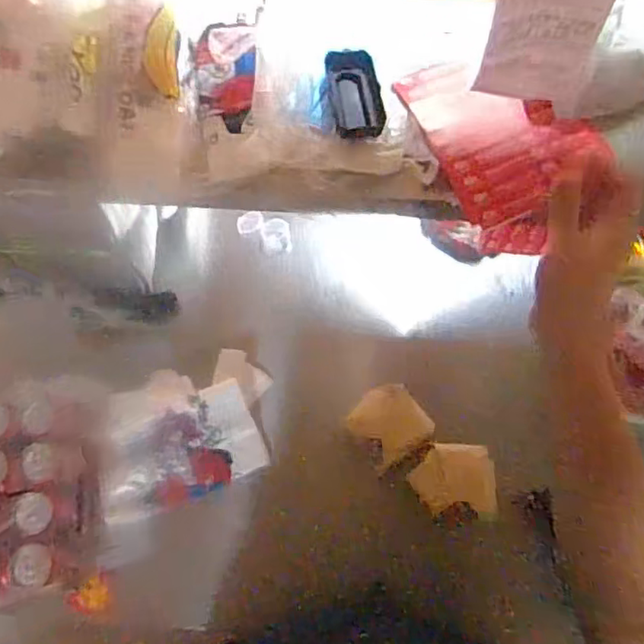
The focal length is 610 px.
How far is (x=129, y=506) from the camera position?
883 millimetres

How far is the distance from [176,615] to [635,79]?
0.888 metres

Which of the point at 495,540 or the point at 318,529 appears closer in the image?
the point at 495,540

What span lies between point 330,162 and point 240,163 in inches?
3.53

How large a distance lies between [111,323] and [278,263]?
306 millimetres

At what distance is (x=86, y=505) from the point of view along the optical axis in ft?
2.808

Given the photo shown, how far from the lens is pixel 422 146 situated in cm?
61.5

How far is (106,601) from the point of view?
2.774 feet

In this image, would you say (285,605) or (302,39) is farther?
(285,605)

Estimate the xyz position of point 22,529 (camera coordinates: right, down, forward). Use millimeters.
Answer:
(-392, 272, 797)

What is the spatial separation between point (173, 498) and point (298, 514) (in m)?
0.187

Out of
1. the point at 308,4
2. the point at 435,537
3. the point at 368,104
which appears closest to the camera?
the point at 368,104

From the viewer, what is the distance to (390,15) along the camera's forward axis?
2.339 feet

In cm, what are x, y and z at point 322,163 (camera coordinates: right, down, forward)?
(0.0, -15.9, 61.2)

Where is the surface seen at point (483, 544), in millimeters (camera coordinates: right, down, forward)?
(213, 293, 801)

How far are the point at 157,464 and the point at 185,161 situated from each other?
0.492 metres

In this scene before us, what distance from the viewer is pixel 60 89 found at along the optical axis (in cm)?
61.1

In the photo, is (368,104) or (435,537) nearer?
(368,104)

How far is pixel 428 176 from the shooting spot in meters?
0.609

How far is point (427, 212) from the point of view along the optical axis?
61.5cm

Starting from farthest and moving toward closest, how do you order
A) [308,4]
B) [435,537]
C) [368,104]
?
1. [435,537]
2. [308,4]
3. [368,104]

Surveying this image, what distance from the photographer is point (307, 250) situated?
3.603ft

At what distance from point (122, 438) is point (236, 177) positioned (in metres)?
0.468
